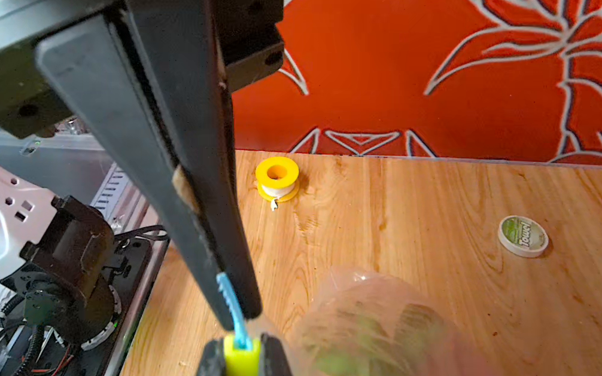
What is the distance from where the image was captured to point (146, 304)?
17.89 inches

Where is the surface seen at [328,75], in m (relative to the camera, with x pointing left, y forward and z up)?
(-0.036, 0.566, 0.151)

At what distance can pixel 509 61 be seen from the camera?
1.757 feet

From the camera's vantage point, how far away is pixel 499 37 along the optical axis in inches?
20.23

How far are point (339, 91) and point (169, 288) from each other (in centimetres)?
33.8

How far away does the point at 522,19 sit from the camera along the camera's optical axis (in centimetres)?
49.6

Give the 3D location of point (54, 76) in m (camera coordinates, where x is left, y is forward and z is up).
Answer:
(0.073, 0.106, 0.030)

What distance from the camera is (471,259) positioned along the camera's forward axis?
490mm

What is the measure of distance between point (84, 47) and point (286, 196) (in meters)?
0.446

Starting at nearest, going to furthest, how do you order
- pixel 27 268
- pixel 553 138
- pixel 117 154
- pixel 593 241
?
pixel 117 154 → pixel 27 268 → pixel 593 241 → pixel 553 138

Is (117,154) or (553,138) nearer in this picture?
(117,154)

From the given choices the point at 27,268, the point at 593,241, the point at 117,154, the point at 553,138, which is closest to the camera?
the point at 117,154

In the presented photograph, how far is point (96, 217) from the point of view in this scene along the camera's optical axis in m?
0.361

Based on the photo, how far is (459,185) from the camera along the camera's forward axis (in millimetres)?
561

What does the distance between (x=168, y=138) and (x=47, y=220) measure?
0.275m

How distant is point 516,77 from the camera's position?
549mm

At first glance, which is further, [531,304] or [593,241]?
[593,241]

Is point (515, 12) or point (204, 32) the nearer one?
point (204, 32)

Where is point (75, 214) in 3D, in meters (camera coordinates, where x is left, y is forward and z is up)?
(0.203, 0.341, -0.023)

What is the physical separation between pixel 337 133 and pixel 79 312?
0.422 meters

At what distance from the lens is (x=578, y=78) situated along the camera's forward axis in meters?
0.546

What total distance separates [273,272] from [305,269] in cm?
3.7

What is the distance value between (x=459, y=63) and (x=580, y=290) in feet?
0.879
